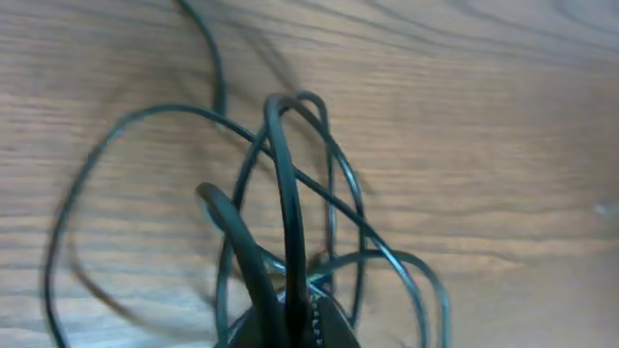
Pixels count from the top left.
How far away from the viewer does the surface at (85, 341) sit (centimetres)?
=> Around 21.3 centimetres
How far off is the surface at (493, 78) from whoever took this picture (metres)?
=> Around 0.357 metres
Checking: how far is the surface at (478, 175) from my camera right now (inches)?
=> Around 13.2 inches
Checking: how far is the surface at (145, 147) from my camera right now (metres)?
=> Around 0.239 metres
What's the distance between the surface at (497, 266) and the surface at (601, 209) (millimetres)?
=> Around 150 millimetres
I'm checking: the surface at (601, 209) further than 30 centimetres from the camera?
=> Yes
